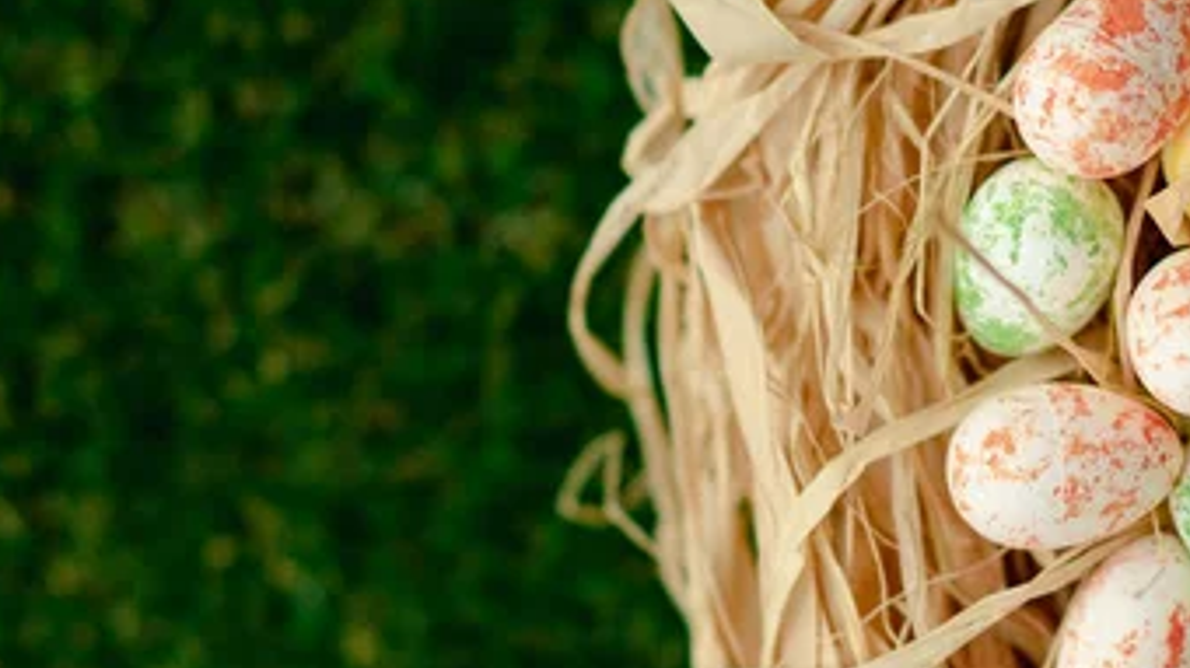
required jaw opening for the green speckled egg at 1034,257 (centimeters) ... 2.1
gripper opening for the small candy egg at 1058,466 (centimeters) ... 2.0
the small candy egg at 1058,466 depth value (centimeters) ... 34.2
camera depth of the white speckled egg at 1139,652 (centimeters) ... 34.7
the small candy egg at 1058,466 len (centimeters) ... 3.0
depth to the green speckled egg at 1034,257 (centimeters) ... 34.7
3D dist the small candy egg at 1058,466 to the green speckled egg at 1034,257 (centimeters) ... 2.6
